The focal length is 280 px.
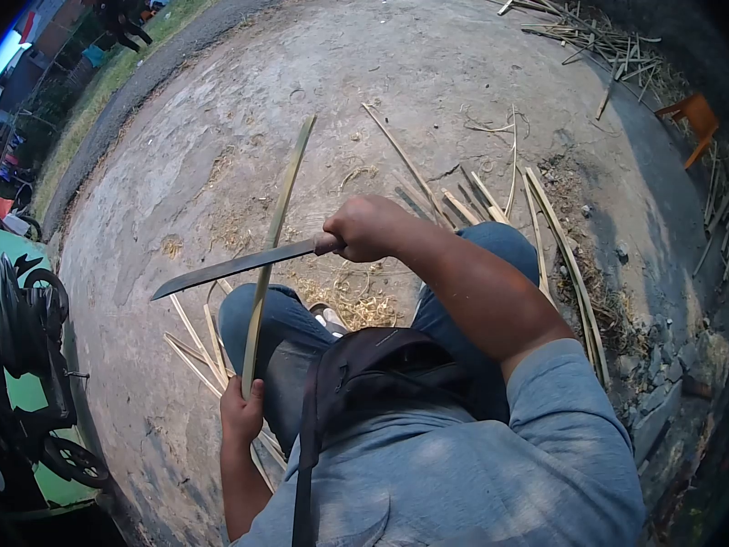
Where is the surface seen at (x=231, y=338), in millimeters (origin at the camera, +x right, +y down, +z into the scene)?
(-223, 107, 421)

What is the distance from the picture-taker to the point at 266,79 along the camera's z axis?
109.1 cm

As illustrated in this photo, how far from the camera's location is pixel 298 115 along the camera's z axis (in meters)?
0.973

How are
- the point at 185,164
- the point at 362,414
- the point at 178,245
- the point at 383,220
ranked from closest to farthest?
the point at 362,414
the point at 383,220
the point at 178,245
the point at 185,164

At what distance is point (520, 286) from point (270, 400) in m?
0.400

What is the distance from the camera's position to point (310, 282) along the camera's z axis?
2.701ft

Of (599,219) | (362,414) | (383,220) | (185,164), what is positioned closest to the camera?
(362,414)

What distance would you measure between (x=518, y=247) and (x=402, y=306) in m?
0.454

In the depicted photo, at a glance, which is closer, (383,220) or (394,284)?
(383,220)

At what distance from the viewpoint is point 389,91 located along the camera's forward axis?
3.083ft

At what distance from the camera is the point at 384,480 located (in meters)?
0.220

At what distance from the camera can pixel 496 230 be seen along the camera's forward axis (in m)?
0.371

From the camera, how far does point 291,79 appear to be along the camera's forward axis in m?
1.058

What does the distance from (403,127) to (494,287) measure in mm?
806

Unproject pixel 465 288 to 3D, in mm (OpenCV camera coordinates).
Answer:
(110, 16, 291)

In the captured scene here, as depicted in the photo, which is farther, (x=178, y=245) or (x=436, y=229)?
(x=178, y=245)

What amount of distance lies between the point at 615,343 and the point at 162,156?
2.100 meters

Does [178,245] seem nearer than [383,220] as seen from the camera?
No

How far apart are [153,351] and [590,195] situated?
172.8 centimetres

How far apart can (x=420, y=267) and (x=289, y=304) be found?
9.87 inches

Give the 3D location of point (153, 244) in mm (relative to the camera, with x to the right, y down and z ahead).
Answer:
(-905, -130, 949)

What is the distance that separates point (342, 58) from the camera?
1037 mm

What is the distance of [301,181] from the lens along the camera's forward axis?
35.36 inches
